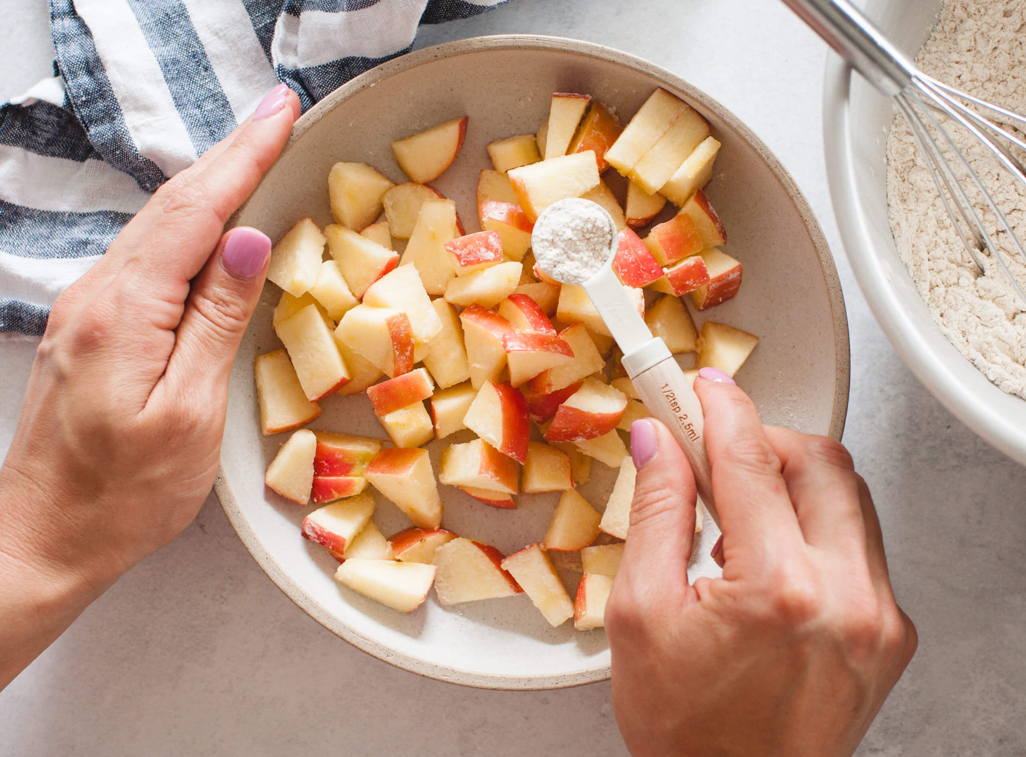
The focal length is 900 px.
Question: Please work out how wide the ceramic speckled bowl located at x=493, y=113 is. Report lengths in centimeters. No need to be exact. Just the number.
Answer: 22

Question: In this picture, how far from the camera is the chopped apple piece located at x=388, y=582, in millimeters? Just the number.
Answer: 299

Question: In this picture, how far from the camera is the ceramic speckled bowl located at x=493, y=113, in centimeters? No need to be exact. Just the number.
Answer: 31

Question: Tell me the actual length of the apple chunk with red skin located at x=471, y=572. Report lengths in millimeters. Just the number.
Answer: 31

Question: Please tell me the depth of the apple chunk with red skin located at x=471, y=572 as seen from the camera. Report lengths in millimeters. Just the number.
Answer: 306

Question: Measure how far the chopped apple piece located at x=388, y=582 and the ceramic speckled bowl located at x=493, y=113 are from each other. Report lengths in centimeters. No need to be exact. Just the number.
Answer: 16

